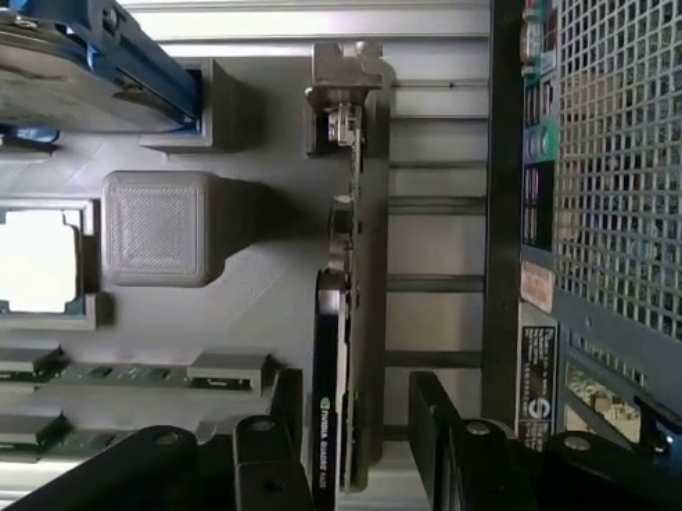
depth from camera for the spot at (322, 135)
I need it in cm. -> 23.8 cm
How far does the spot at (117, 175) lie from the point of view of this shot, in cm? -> 13.1 cm
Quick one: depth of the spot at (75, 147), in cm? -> 27.0 cm
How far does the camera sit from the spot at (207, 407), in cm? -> 27.8 cm
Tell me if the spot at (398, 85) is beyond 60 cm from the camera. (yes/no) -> No
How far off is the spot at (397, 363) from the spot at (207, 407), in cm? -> 10.0 cm
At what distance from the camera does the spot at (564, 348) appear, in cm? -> 26.1 cm
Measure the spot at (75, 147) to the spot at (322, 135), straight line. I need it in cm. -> 13.1 cm
